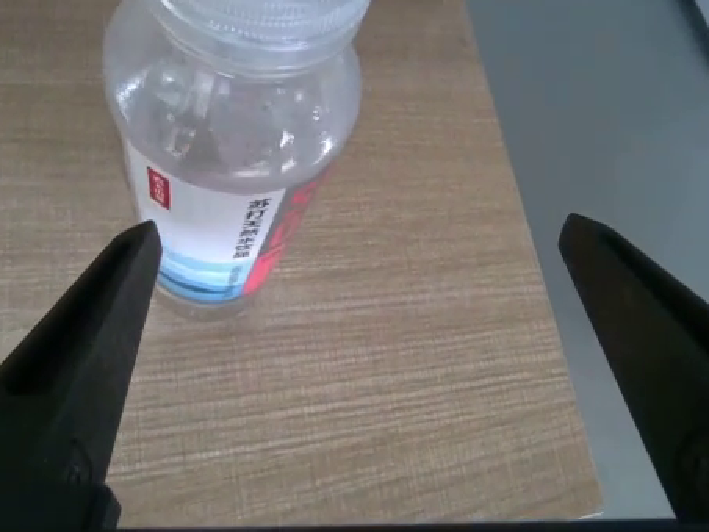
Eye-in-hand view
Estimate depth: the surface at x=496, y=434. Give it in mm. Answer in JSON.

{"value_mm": 270}

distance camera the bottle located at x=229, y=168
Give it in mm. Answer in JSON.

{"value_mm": 100}

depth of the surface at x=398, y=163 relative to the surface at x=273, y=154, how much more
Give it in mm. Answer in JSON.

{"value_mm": 201}

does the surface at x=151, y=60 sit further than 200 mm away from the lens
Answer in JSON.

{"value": false}

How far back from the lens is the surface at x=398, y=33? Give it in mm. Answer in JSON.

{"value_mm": 334}

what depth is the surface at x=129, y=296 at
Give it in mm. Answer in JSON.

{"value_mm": 96}

